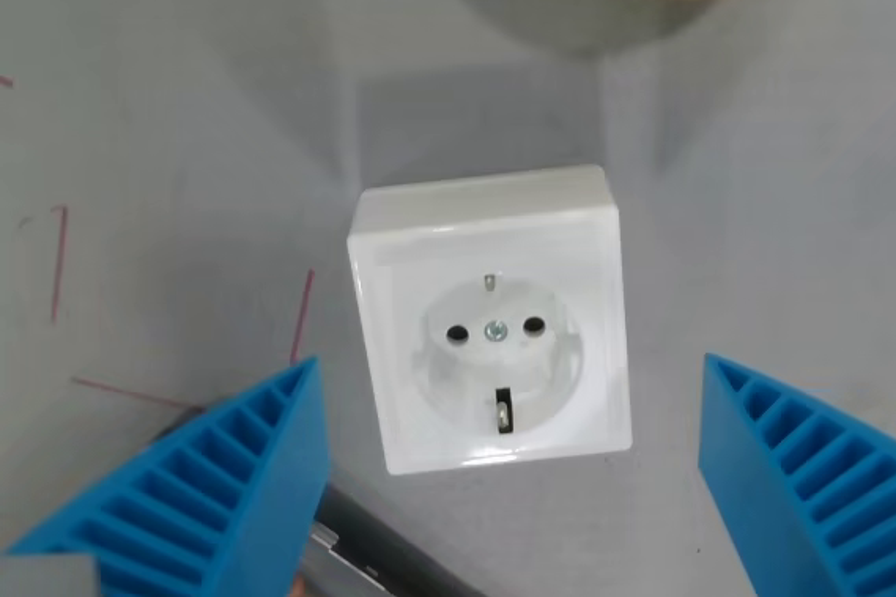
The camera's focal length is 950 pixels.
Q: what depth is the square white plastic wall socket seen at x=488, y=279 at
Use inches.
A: 8.5 in
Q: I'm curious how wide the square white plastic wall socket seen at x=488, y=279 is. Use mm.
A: 60 mm
